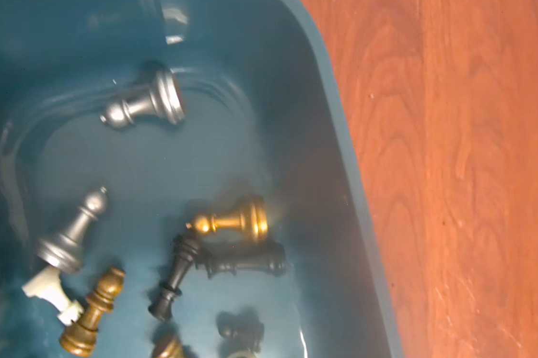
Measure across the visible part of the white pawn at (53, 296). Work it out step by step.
Physical size ≈ 2.8 cm
Edge pixels: (36, 274), (72, 321)
Size in pixels = √((72 − 36)² + (321 − 274)²) = 59 px
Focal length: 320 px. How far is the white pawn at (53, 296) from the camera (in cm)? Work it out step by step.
Depth = focal length × physical size / size in pixels = 320 × 2.8 / 59 = 15.2 cm
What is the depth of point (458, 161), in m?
0.207
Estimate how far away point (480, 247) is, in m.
0.209
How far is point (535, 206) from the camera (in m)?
0.215
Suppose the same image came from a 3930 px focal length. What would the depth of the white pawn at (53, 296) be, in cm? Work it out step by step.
Depth = focal length × physical size / size in pixels = 3930 × 2.8 / 59 = 186.5 cm
